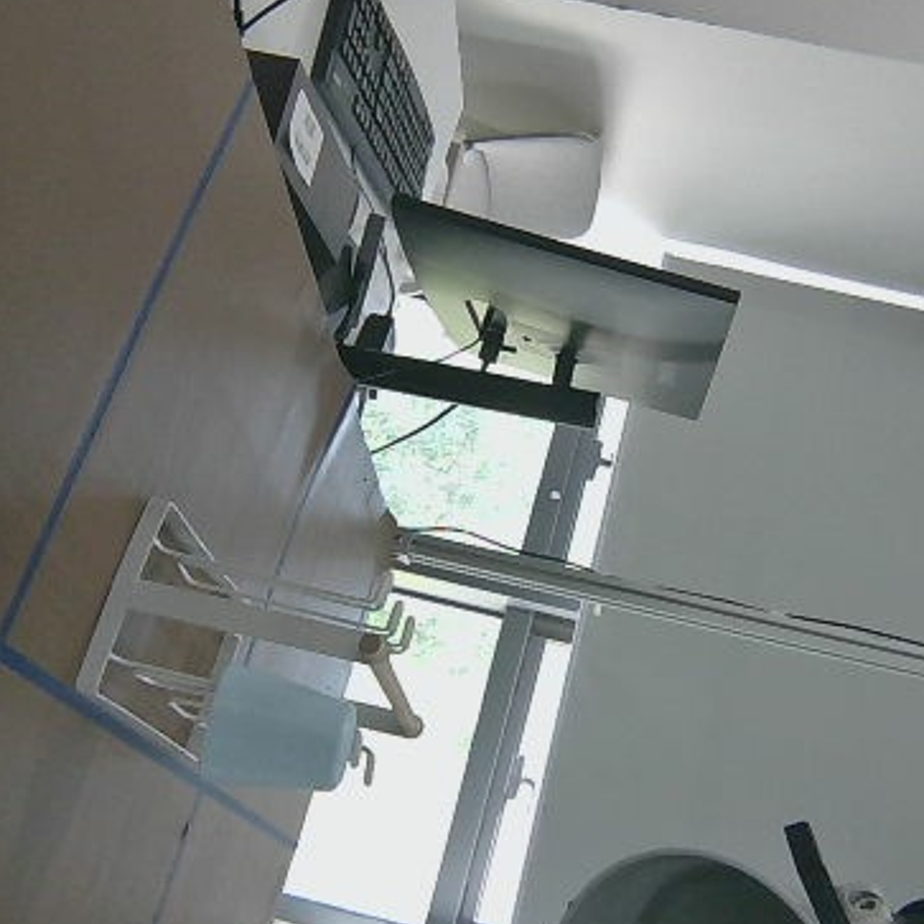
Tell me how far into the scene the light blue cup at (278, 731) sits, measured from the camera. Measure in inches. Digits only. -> 28.4
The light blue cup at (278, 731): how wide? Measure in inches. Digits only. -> 2.7
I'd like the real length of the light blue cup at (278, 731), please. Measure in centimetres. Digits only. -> 9.8
